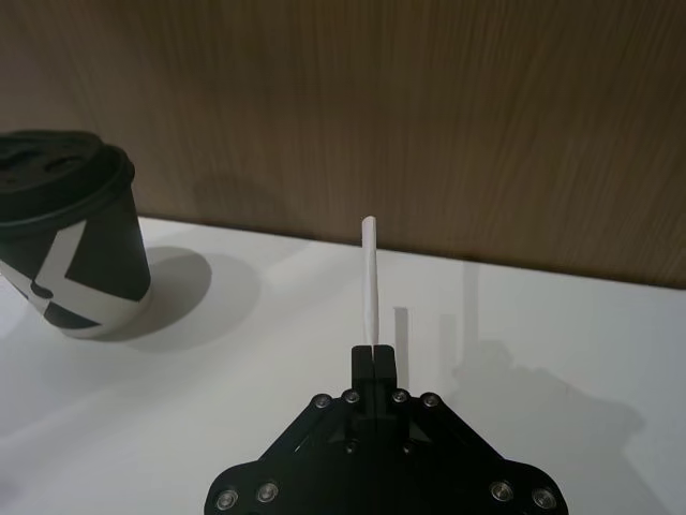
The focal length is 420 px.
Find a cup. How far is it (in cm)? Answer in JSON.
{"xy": [72, 252], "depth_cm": 21.5}
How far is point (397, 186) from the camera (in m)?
0.294
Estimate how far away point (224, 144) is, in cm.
30.6
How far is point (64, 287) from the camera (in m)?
0.225
